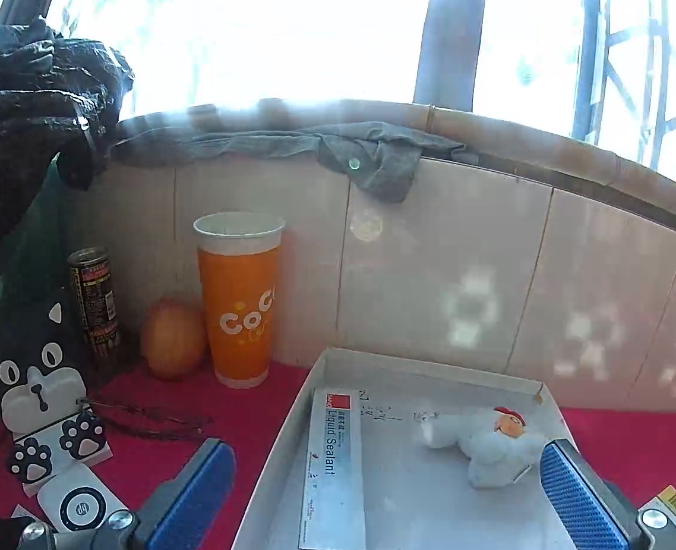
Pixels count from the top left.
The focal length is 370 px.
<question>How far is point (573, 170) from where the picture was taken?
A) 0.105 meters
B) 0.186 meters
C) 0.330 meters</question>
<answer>C</answer>
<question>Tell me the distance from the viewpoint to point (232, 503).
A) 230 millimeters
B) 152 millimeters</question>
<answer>A</answer>
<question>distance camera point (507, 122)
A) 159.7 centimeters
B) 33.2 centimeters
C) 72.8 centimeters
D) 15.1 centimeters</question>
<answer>B</answer>
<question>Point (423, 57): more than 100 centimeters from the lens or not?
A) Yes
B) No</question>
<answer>B</answer>
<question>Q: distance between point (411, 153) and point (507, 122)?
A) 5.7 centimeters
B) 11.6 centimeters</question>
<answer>B</answer>
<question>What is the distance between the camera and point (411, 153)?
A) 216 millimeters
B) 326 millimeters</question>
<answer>B</answer>
